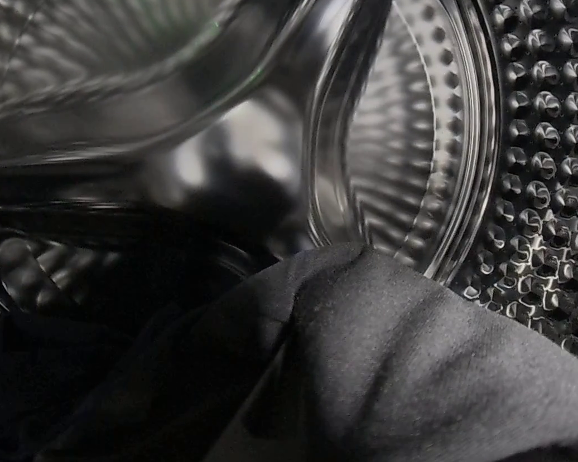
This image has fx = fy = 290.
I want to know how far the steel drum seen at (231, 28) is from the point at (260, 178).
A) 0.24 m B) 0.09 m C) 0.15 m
B)
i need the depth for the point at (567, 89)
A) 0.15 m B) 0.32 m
A)
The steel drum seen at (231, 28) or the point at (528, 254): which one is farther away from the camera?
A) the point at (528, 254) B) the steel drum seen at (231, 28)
A)
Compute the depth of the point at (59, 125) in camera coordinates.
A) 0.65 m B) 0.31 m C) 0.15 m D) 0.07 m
C)
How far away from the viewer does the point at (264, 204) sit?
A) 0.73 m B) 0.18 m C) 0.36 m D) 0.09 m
B)
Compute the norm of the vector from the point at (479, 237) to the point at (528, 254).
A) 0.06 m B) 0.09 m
A)
